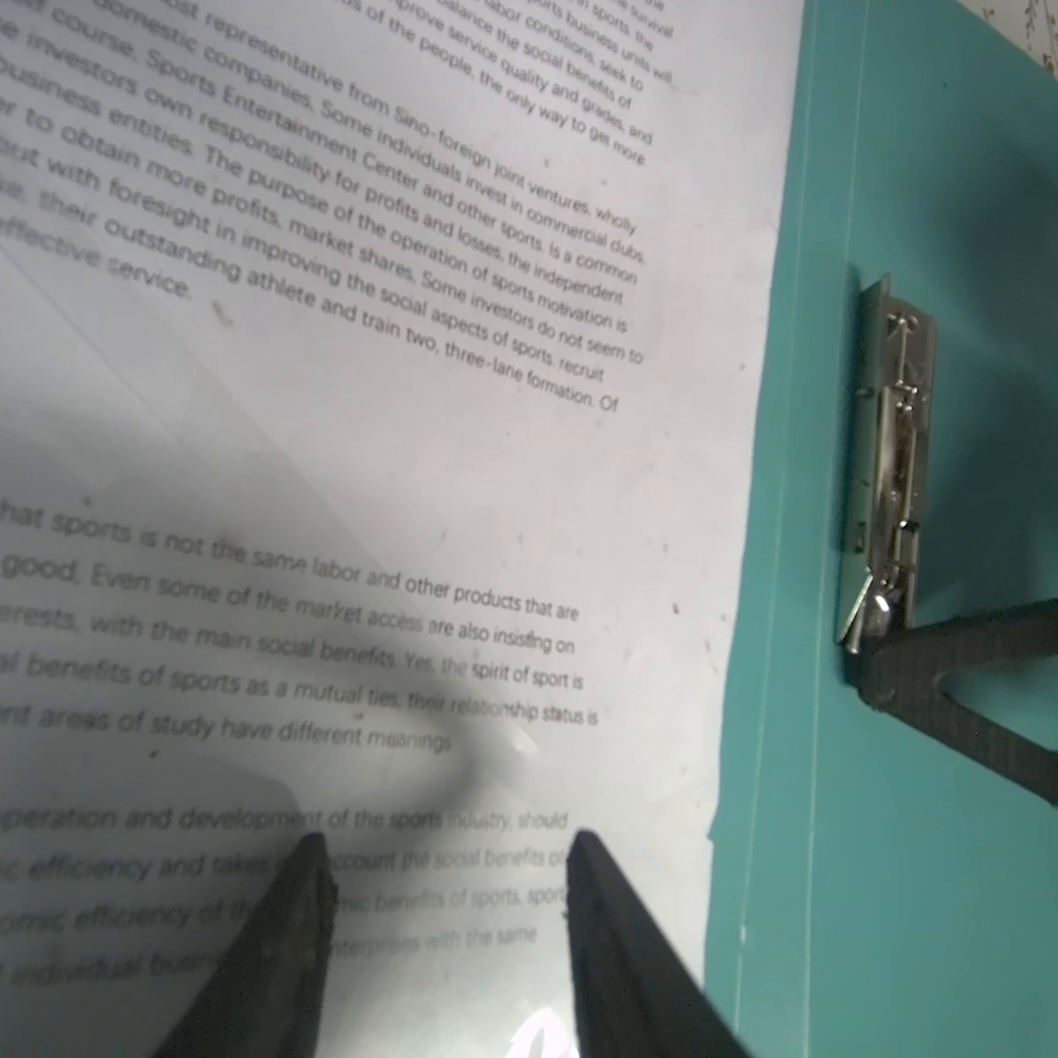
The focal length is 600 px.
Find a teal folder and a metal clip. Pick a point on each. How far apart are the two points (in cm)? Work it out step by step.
Teal folder: pixel (931, 919), depth ~ 16.1 cm
Metal clip: pixel (901, 334), depth ~ 16.4 cm
Difference in the image plane ~ 14.9 cm
Depth difference = 16.4 - 16.1 = 0.3 cm
Total distance = sqrt(difference in the image plane**2 + depth difference**2) = sqrt(14.9**2 + 0.3**2) = 14.9 cm
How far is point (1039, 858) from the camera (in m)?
0.183
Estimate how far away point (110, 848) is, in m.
0.086
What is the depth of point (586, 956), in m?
0.081
